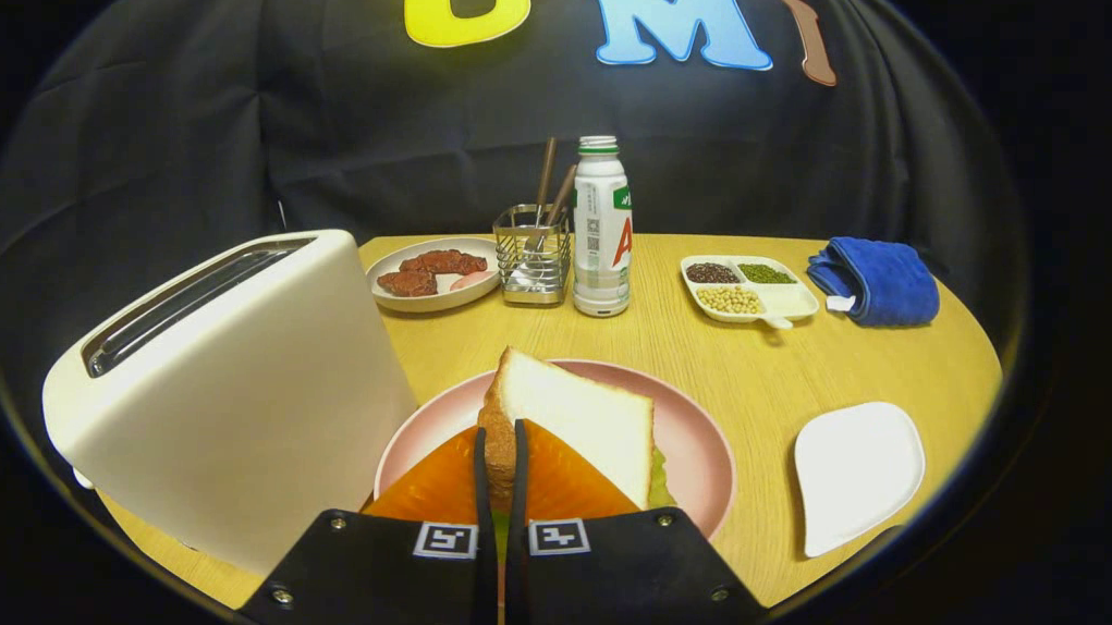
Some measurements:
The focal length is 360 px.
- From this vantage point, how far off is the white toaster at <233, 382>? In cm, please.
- 11.3 centimeters
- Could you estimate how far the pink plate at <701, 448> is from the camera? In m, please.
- 0.186 meters
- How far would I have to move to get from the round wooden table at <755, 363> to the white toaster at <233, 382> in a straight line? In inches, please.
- 15.1 inches
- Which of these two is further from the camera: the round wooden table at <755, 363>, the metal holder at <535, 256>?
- the metal holder
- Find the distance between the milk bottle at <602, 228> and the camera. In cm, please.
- 33.3 centimeters
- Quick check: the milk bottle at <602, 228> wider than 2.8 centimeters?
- yes
